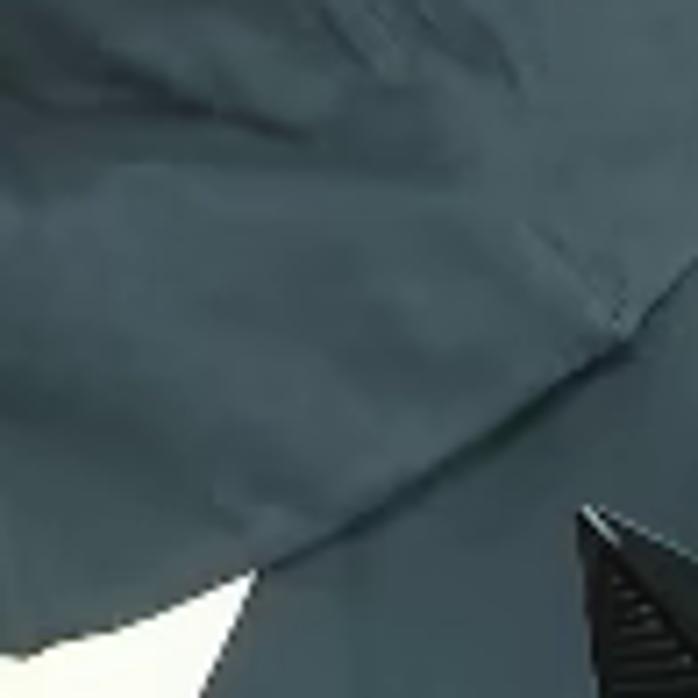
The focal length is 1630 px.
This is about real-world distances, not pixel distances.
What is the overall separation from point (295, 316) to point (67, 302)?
0.182 ft

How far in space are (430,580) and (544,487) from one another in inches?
1.32

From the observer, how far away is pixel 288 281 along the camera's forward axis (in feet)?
1.255

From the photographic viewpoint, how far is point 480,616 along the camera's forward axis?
0.374 meters

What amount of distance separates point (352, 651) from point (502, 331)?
0.081 meters

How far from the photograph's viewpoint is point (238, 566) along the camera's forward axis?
38.1 centimetres

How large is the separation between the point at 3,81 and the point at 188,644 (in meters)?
0.144

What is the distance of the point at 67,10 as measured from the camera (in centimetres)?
39.4

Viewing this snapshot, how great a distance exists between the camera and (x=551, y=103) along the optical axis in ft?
1.239

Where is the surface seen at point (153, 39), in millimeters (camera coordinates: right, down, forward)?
(-47, -75, 391)

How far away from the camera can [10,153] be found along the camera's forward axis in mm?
395

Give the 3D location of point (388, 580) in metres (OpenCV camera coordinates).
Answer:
(0.009, 0.053, 0.377)

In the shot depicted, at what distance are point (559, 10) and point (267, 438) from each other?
0.119 metres

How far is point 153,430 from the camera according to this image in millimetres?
384

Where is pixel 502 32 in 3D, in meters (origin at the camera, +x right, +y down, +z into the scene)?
(0.035, -0.073, 0.381)

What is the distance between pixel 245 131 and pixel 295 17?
2.9cm

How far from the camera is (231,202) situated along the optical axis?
1.268ft

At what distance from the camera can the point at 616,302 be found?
0.371 meters
